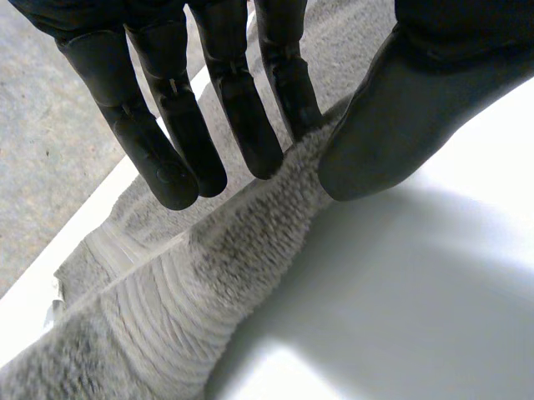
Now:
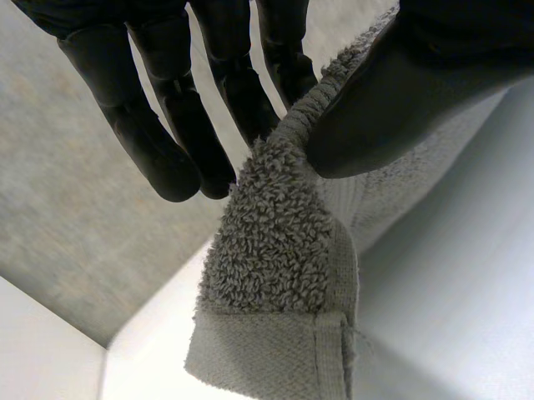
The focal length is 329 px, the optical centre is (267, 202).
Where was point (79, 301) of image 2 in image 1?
out of view
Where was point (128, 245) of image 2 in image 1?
out of view
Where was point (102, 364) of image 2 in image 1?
out of view
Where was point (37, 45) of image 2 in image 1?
out of view
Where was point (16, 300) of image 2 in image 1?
out of view
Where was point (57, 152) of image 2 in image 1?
out of view
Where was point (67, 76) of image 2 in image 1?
out of view
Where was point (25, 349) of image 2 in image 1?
out of view
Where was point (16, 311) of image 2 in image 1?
out of view
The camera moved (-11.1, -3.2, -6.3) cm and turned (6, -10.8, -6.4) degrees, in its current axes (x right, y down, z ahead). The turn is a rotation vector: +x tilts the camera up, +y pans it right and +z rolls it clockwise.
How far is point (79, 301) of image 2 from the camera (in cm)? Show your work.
Match in image 1: out of view, so can't triangulate
Estimated depth ≈ 64.5 cm
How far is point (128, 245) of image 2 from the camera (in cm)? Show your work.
Match in image 1: out of view, so can't triangulate
Estimated depth ≈ 66.5 cm
